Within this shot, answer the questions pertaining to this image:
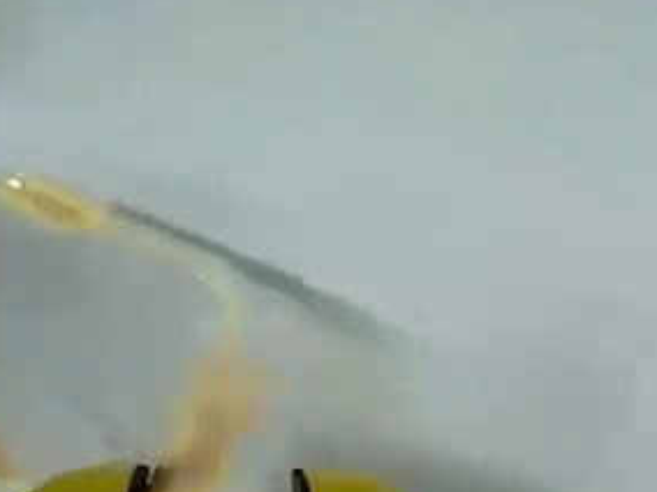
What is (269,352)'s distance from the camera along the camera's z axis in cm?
18.9

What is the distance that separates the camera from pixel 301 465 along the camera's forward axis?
0.17 m

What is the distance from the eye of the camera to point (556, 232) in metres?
0.15

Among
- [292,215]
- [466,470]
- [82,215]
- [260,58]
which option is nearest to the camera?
[466,470]

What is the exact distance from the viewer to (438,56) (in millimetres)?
187

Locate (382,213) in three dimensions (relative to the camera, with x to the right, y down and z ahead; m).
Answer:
(0.021, -0.012, 0.183)

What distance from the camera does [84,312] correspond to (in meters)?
0.24

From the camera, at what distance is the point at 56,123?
302 millimetres

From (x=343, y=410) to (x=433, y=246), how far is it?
6.7 centimetres

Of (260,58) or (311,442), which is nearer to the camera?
(311,442)

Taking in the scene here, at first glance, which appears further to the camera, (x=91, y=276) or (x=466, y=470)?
(x=91, y=276)

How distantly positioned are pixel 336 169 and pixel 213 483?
0.14 metres

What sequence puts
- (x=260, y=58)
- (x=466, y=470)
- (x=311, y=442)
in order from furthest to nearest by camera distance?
(x=260, y=58), (x=311, y=442), (x=466, y=470)

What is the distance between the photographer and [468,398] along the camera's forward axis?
155 mm

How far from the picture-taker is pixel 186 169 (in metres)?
0.23

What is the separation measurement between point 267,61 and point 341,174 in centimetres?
7.6

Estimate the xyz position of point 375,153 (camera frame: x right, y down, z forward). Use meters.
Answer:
(0.019, -0.036, 0.190)

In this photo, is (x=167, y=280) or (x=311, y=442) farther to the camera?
(x=167, y=280)

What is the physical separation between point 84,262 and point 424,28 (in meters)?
0.21

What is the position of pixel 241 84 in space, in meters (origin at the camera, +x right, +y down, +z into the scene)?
(-0.040, -0.080, 0.229)

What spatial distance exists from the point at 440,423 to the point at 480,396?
16mm

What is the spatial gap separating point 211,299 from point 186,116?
0.327 feet

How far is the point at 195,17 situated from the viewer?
0.26m
